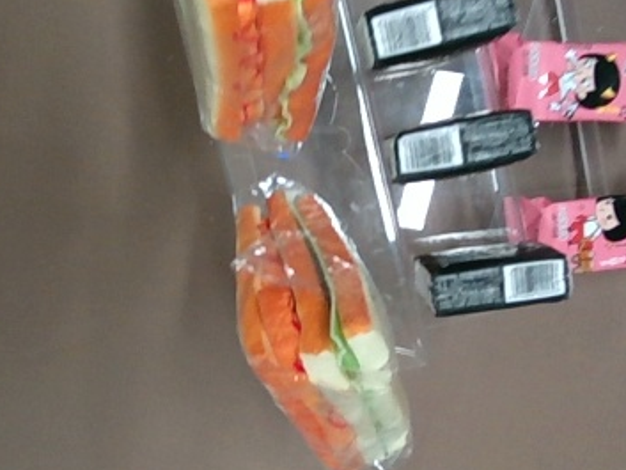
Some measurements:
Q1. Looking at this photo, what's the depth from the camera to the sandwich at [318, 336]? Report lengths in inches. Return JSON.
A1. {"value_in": 9.8}

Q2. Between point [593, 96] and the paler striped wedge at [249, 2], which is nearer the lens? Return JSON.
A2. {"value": "paler striped wedge at [249, 2]"}

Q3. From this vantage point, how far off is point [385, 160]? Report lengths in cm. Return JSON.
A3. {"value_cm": 35.0}

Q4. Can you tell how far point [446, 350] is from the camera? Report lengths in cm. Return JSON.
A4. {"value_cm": 51.2}

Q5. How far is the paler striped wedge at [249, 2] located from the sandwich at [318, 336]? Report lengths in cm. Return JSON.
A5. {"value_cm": 11.7}

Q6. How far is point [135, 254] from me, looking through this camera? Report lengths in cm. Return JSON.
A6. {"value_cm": 49.2}

